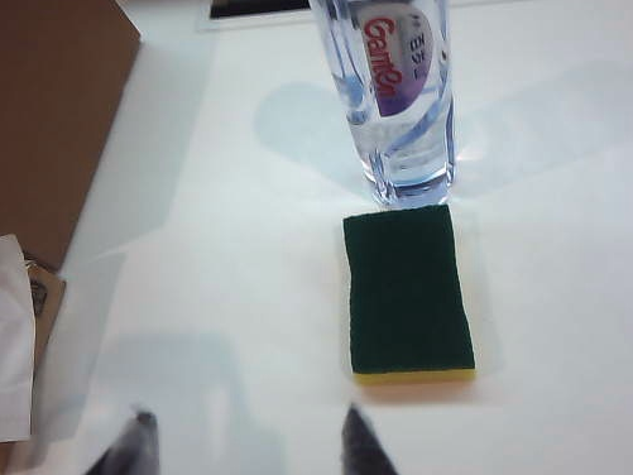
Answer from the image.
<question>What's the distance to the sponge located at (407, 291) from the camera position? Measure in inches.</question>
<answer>13.6 in</answer>
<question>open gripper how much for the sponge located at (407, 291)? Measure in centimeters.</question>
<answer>6.7 cm</answer>
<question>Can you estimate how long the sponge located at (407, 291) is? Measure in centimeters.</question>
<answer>10.3 cm</answer>
